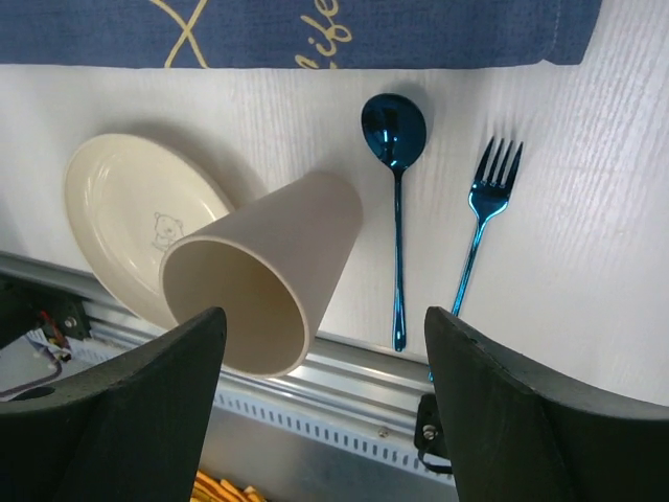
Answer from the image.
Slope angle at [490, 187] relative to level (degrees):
7 degrees
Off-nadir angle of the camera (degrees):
36 degrees
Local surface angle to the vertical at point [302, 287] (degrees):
4 degrees
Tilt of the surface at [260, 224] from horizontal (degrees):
85 degrees
